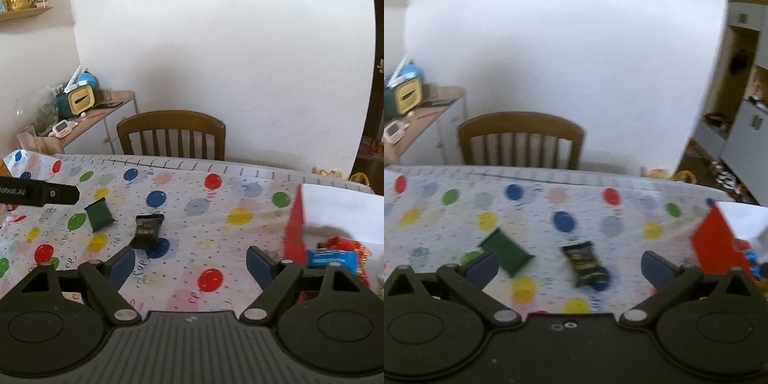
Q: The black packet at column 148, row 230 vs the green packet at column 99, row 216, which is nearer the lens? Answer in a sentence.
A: The black packet is closer.
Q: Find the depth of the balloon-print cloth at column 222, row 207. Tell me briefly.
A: Roughly 42.8cm from the viewpoint.
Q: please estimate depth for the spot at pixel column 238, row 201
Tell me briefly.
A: Estimated at 43.7cm.
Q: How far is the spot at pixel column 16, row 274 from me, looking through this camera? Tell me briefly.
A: Roughly 31.5cm.
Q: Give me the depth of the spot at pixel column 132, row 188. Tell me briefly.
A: 50.4cm.
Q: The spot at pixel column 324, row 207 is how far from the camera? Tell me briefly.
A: 30.6cm.
